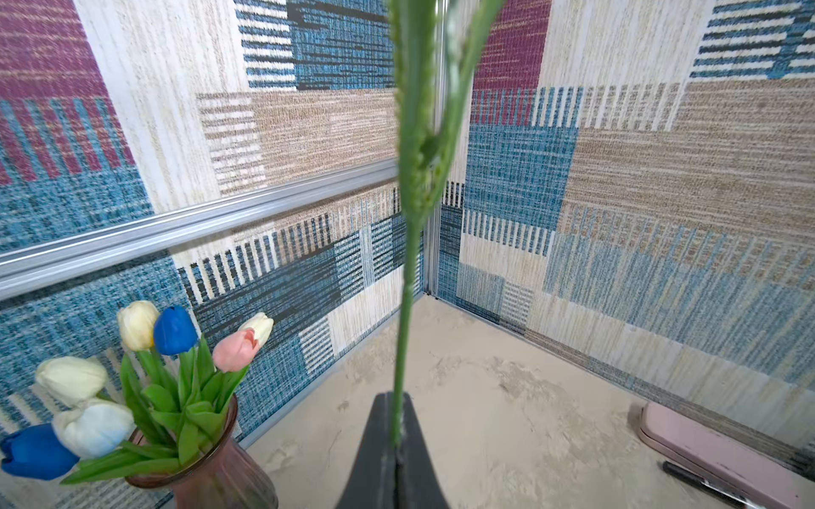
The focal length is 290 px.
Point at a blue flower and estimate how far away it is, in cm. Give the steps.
Location: (174, 331)
Edge pixels: (162, 312), (182, 352)
Apparent size = sqrt((182 - 162)^2 + (352 - 312)^2) = 45 px
Actual size ≈ 4.1 cm
Distance = focal length * actual size / apparent size = 290 * 4.1 / 45 = 26.4 cm
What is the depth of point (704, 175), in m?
0.428
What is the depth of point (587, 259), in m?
0.578
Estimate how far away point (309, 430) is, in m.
0.504
